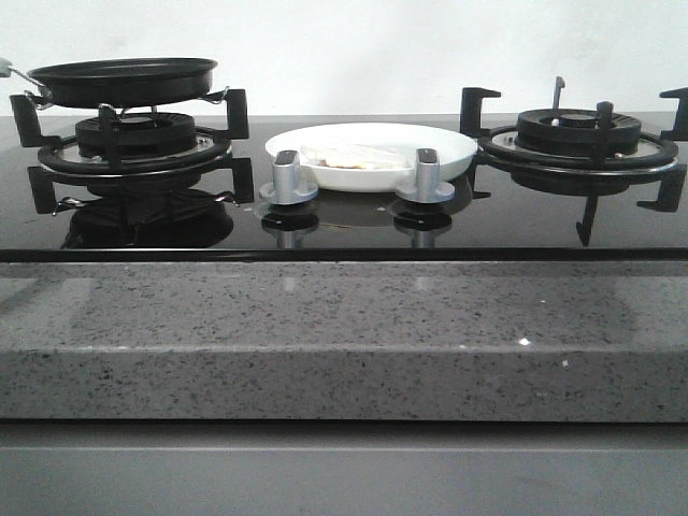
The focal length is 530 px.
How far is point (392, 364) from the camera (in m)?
0.234
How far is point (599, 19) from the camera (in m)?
0.736
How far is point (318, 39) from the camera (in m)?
0.749
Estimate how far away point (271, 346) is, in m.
0.233
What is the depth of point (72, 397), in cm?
24.3
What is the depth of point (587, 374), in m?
0.234
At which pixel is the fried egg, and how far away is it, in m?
(327, 155), 0.391 m
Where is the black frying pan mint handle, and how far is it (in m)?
(140, 81), 0.434 m
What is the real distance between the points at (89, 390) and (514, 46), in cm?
71.9
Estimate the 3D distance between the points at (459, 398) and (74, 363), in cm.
17.4
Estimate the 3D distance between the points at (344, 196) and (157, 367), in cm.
20.8
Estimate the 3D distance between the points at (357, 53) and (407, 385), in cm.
62.2
